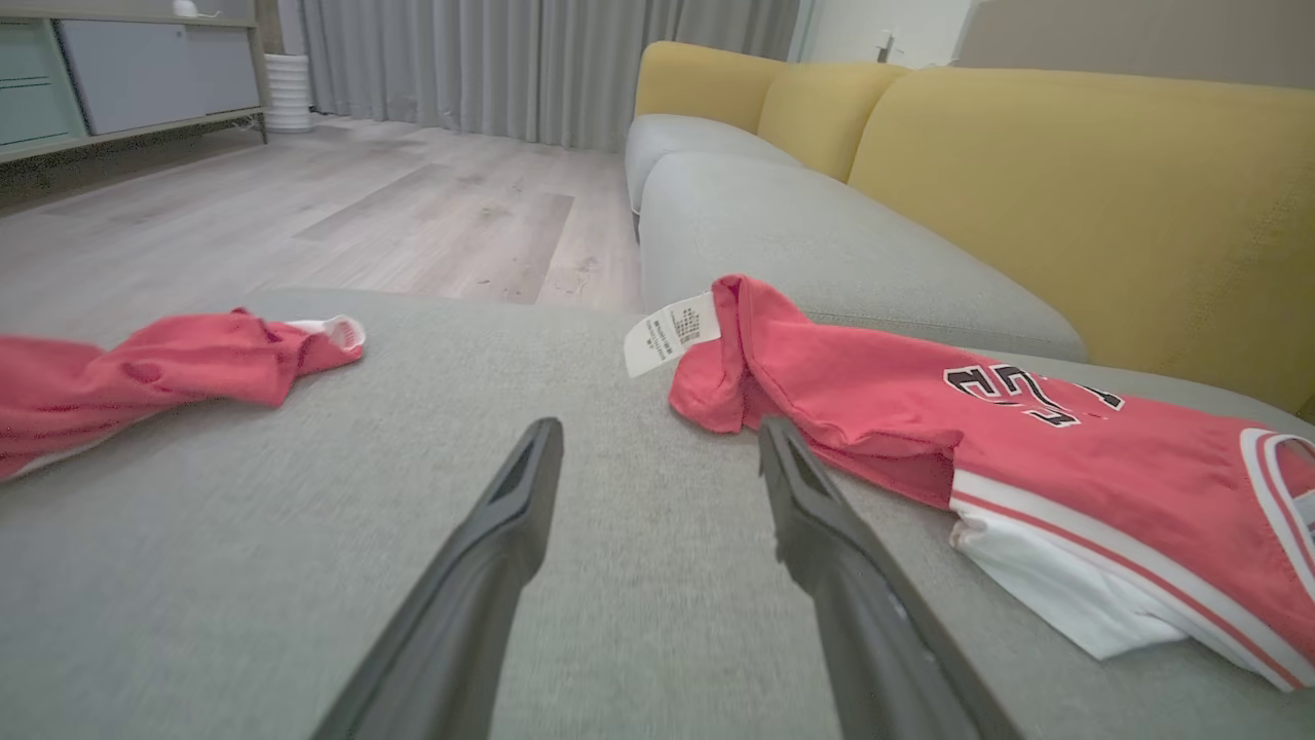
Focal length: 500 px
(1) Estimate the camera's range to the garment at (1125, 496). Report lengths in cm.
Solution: Its depth is about 20.5cm.
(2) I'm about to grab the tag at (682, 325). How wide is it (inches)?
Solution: Looks like 1.0in.
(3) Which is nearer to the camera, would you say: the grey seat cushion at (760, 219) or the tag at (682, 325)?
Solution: The tag is nearer.
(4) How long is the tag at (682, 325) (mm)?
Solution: It's about 51mm long.
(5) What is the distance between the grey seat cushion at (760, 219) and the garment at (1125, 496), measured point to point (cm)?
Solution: I get 66.7cm.
